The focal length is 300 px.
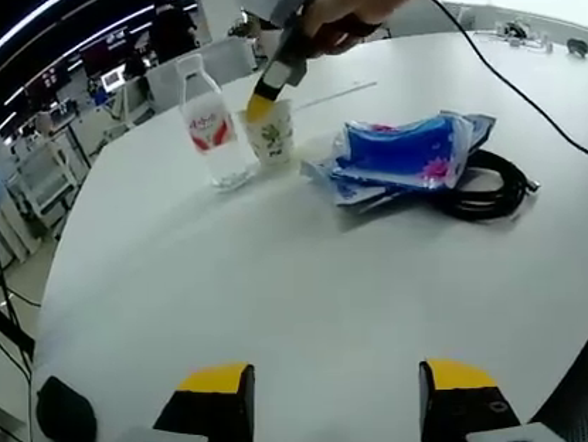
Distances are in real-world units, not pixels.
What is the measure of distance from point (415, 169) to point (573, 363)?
217mm

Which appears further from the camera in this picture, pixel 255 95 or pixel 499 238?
pixel 255 95

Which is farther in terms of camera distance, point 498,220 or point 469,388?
point 498,220

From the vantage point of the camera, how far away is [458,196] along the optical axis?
0.24 metres

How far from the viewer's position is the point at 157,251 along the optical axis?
323 millimetres

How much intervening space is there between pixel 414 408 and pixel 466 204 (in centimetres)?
18.1

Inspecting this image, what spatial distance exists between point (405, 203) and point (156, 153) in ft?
1.80

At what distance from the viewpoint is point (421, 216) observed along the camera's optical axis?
0.26 metres

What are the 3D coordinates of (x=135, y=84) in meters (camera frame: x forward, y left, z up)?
(2.200, 1.458, 1.211)

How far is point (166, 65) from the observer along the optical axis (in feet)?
3.50

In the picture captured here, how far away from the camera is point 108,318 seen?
0.862ft

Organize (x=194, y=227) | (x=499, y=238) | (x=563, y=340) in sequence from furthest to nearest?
1. (x=194, y=227)
2. (x=499, y=238)
3. (x=563, y=340)

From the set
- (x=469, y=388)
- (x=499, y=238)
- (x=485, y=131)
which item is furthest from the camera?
(x=485, y=131)

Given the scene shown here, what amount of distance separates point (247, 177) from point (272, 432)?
0.999ft

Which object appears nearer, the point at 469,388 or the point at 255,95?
the point at 469,388

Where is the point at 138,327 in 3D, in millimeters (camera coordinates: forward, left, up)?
(243, 151, -98)

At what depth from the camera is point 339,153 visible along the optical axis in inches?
12.58

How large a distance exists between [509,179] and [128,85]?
2820 mm

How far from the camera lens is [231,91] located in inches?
34.26

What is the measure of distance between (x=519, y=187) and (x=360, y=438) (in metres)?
0.25

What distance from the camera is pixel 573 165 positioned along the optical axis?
0.809 feet

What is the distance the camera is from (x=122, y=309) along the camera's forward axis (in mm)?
266

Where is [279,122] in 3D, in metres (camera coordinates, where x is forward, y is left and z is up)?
(0.350, 0.019, 0.119)
